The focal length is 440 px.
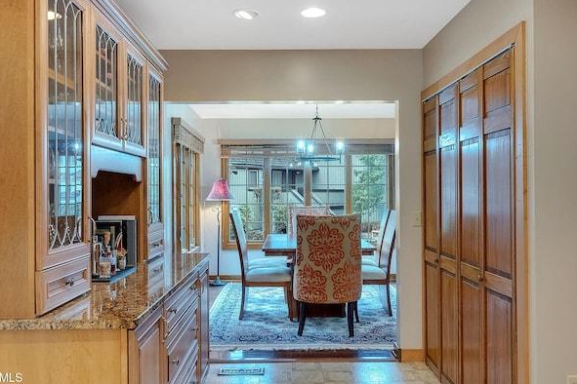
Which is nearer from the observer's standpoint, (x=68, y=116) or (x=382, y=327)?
(x=68, y=116)

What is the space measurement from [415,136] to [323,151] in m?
3.23

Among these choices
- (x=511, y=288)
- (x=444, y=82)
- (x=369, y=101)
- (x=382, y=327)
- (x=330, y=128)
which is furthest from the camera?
(x=330, y=128)

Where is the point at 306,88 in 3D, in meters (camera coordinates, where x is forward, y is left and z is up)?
(3.37, -0.14, 0.80)

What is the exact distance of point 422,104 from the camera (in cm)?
335

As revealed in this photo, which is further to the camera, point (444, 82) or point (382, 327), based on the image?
point (382, 327)

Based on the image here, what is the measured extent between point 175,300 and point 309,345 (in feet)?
6.42

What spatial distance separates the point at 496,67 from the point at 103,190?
229 centimetres

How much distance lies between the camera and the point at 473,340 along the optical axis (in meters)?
2.51

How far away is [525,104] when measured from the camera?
1.94 meters

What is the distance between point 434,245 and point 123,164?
7.03 feet

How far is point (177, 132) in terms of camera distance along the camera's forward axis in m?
4.41

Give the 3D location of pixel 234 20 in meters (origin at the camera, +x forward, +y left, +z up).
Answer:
(2.78, 0.34, 1.09)

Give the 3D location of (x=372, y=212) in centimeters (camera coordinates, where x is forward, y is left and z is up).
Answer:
(671, -128, -32)

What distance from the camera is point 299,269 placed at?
388 centimetres

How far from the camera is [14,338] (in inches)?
57.7

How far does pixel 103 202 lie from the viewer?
263cm

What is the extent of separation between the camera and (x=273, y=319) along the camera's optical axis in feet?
14.7

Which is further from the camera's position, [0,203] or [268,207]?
[268,207]

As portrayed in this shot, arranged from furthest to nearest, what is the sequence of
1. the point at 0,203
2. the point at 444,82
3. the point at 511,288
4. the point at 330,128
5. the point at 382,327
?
the point at 330,128 → the point at 382,327 → the point at 444,82 → the point at 511,288 → the point at 0,203

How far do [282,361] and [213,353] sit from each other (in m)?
0.58

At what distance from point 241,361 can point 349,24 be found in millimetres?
2580

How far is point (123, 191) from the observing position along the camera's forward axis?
2.63 meters
